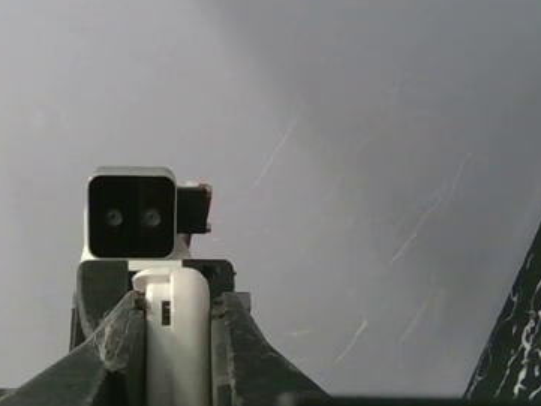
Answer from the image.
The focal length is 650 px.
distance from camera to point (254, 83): 733 mm
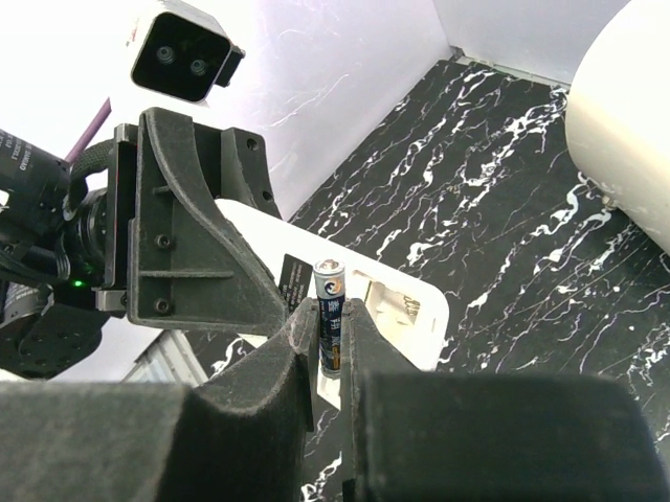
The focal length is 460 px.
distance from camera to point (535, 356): 504 mm
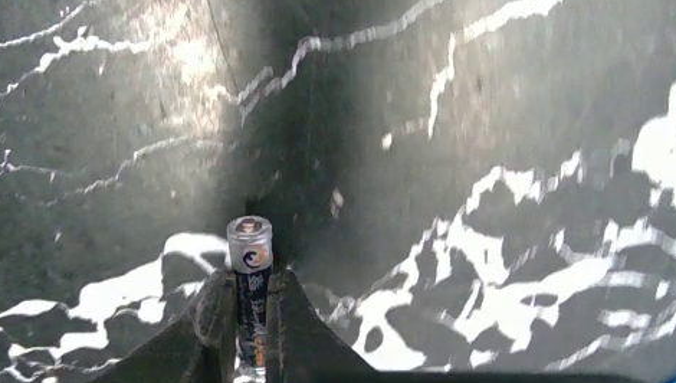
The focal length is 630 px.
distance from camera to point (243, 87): 134 mm
